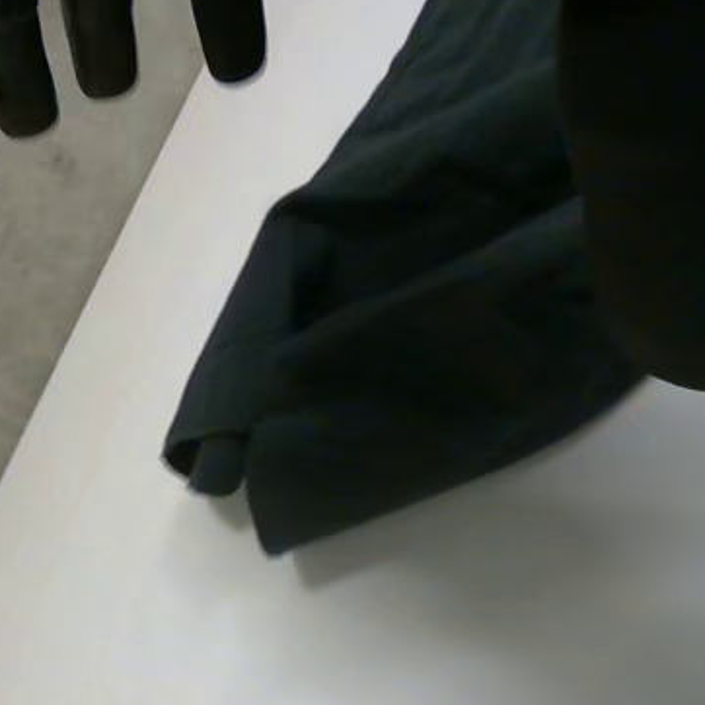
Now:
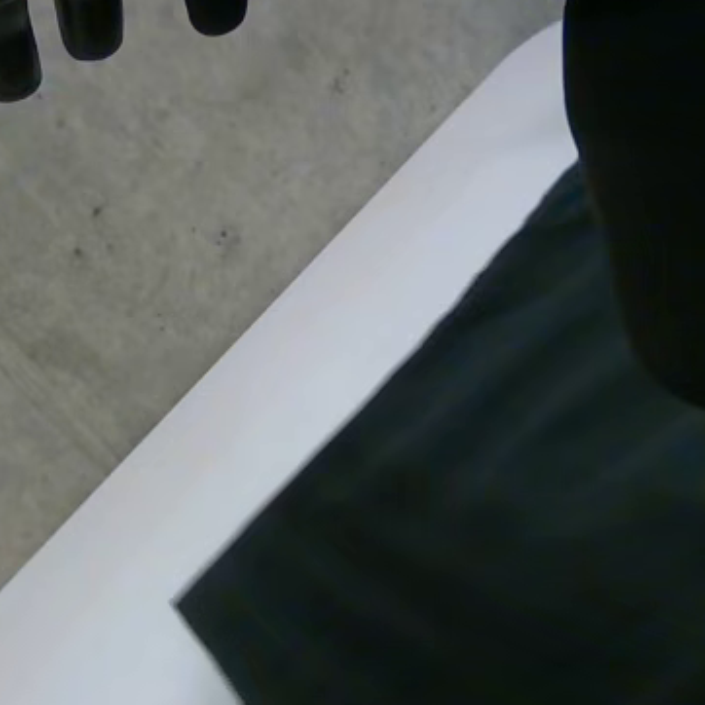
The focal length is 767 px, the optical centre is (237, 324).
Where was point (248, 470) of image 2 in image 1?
[171, 365]
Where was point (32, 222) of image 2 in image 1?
out of view
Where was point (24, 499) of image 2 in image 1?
out of view
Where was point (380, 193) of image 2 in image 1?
[200, 79]
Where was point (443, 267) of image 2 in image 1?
[294, 115]
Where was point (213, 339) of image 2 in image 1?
[81, 268]
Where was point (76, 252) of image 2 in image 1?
out of view
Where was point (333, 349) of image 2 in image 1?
[213, 227]
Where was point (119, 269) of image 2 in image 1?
out of view
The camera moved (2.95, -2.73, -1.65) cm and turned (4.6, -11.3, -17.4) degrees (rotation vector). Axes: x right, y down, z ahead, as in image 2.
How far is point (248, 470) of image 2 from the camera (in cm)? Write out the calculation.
Same point in image 1: (171, 365)
Lens distortion: small
Without the rotation = (171, 365) rotated by (-4.6, 11.3, 17.4) degrees = (302, 428)
Parallax in x = 302 − 248 = 54 px
Pixels from centre = 302 − 237 = 65 px
Depth = (focal length × move right − pixels from centre × move ahead) ÷ parallax = (767 × 2.95 − 65 × (-1.65)) ÷ 54 = (2262.65 − (-107.25)) ÷ 54 = 2369.9 ÷ 54 = 43.9 cm
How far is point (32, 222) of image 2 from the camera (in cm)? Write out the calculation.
Same point in image 1: out of view, so can't triangulate
Estimated depth ≈ 62.3 cm
